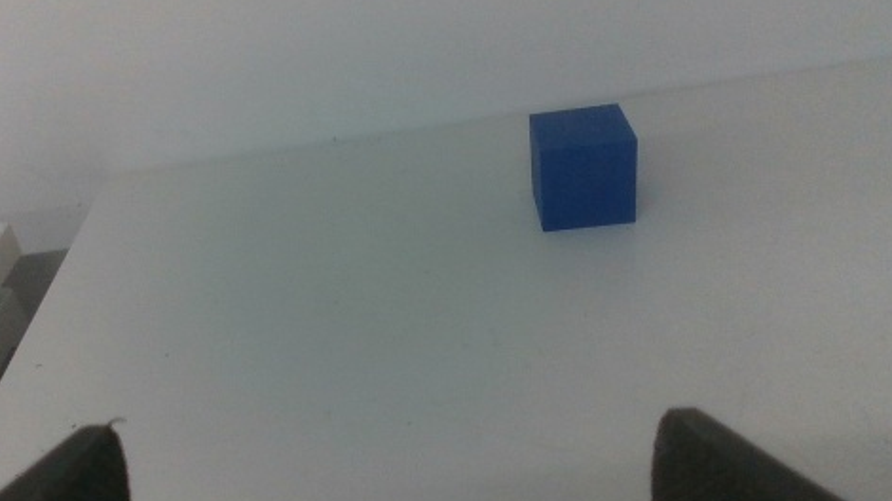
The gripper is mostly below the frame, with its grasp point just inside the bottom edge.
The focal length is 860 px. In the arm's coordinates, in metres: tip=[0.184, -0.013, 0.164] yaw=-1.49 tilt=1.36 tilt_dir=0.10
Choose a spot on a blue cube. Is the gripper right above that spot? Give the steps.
Blue cube: pixel (583, 139)
Going straight down, the gripper lands: below the image
Error right in the image: about 0.100 m
Error up in the image: about 0.322 m
Image right, in the arm's axes = (cos(yaw), sin(yaw)) = (cos(-1.49), sin(-1.49)) = (0.081, -0.997)
Image up, in the arm's axes = (-sin(yaw), cos(yaw)) = (0.997, 0.081)
Move = error right * image right + error up * image up = 0.100 * (0.081, -0.997) + 0.322 * (0.997, 0.081) = (0.329, -0.074) m
New position = tip + move = (0.184, -0.013) + (0.329, -0.074) = (0.513, -0.087) m
Length of the move = sqrt(0.329^2 + (-0.074)^2) = 0.337 m
Lined up (within 0.02 m)? 0.337 >= 0.02, so no
